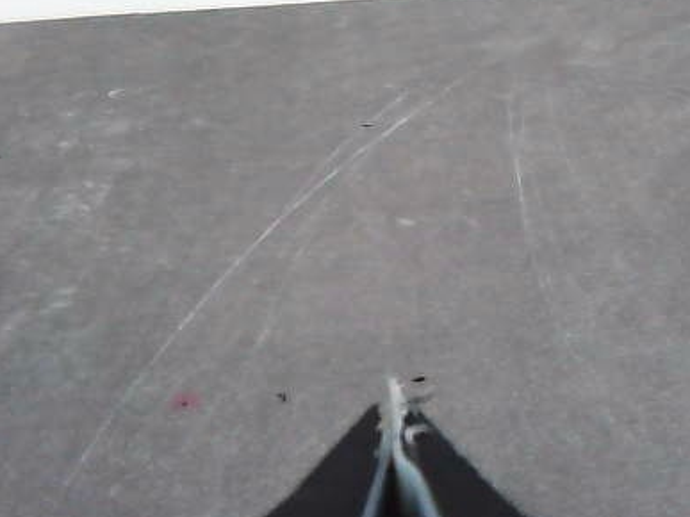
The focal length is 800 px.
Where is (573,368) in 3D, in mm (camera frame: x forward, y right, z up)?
(303, 87, -42)

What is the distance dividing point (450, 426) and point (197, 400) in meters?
0.095

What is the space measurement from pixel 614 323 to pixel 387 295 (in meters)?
0.096

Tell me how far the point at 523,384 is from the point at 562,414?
20 millimetres

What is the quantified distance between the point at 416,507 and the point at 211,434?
0.200 metres

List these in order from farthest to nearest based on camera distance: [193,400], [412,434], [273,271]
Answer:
[273,271], [193,400], [412,434]

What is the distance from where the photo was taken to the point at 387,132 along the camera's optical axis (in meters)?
0.490

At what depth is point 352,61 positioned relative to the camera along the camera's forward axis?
59.9cm

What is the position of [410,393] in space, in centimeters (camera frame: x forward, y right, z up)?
(29.8, 2.5, -5.0)

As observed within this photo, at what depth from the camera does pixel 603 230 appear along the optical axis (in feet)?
1.249

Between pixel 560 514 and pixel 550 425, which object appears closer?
pixel 560 514

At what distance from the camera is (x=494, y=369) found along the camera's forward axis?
30.5cm

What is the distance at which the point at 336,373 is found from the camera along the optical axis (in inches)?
12.25

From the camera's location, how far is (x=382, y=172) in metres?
0.448

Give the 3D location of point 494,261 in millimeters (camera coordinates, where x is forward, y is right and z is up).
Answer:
(367, 69, -1)

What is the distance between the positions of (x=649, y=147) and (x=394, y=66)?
205mm

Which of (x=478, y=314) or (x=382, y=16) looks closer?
(x=478, y=314)

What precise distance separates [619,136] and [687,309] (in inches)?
6.61

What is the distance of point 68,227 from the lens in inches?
16.43

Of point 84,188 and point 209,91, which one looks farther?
point 209,91

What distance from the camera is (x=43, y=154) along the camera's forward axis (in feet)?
1.614

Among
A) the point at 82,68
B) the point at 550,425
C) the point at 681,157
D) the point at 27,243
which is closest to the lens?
the point at 550,425

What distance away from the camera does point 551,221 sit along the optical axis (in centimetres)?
39.2
